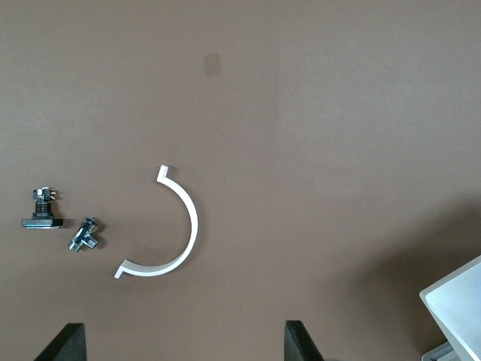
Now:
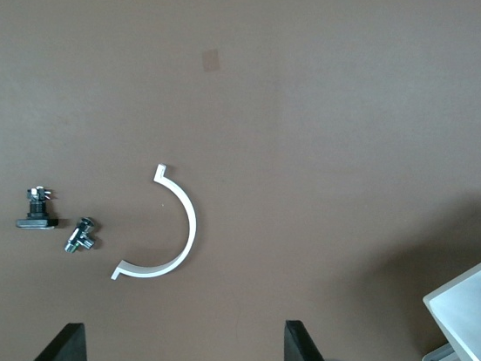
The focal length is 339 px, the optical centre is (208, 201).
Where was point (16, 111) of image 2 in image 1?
[23, 113]
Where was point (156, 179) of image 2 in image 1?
[159, 179]
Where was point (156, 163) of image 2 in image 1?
[159, 164]
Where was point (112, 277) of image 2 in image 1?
[115, 276]
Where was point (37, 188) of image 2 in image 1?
[42, 189]
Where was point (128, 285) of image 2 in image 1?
[131, 284]
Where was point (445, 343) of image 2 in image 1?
[444, 341]
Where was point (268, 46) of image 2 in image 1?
[268, 51]
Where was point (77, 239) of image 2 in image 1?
[82, 238]
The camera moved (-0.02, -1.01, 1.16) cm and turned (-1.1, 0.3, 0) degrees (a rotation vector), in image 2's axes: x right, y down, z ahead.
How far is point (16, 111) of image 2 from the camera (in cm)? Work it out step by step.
In image 1: (23, 113)
Lens distortion: small
Corrected for the turn = (23, 113) rotated by (1.1, -0.3, 0) degrees = (20, 106)
Disparity in y = 106 − 111 = -5 px, too small to triangulate
Depth by eye ≈ 51.2 cm
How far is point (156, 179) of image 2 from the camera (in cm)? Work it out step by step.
In image 1: (159, 179)
Lens distortion: small
Corrected for the turn = (159, 179) rotated by (1.1, -0.3, 0) degrees = (157, 172)
Disparity in y = 172 − 179 = -7 px, too small to triangulate
Depth by eye ≈ 50.0 cm
